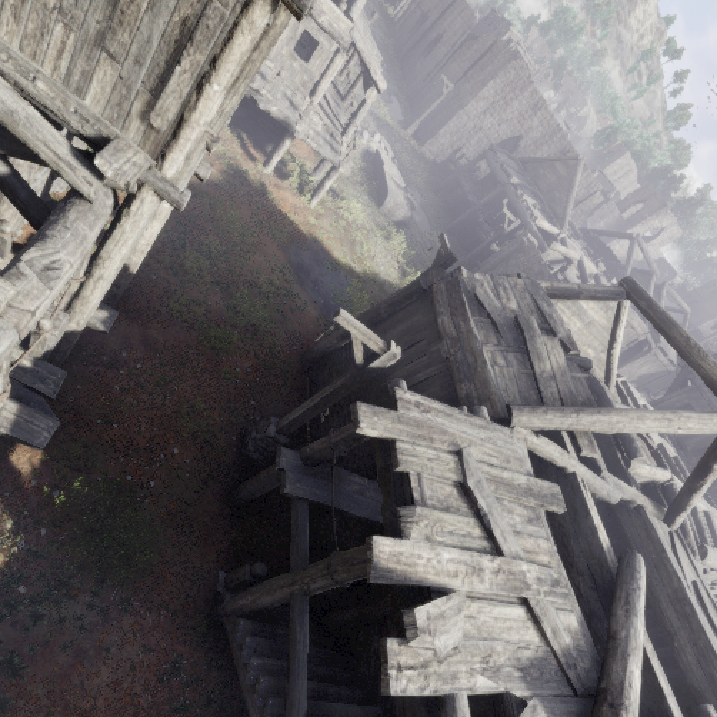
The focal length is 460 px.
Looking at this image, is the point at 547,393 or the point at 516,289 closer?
the point at 547,393

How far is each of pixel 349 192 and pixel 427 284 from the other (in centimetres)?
1273

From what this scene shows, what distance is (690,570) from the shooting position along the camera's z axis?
485 inches

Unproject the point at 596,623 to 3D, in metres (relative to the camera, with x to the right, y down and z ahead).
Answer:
(4.21, 4.72, 8.03)

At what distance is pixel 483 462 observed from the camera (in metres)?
7.27

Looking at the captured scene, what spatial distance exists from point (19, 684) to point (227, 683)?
10.7 feet

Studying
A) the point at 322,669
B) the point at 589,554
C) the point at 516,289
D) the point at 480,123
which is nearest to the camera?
the point at 322,669

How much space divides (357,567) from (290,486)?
6.96 feet

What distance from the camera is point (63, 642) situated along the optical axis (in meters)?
6.60

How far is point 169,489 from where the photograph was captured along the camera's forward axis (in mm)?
9083

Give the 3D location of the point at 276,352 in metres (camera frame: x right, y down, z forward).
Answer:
(-2.52, -0.17, 13.84)

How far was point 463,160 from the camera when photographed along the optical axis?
41077mm

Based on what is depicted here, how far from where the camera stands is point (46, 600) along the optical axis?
22.1 ft

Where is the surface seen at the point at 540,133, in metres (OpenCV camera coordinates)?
(15.23, -18.80, 40.04)

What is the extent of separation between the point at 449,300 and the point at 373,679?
806 centimetres

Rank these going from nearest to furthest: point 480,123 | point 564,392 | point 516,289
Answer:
point 564,392, point 516,289, point 480,123

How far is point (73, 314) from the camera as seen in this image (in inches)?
298

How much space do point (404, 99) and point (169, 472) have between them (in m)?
43.8

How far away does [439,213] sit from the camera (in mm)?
34102

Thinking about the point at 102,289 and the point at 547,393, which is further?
the point at 547,393

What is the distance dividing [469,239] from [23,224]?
1133 inches

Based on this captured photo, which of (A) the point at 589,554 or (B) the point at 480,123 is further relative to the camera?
(B) the point at 480,123

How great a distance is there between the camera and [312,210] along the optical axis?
19.9 m
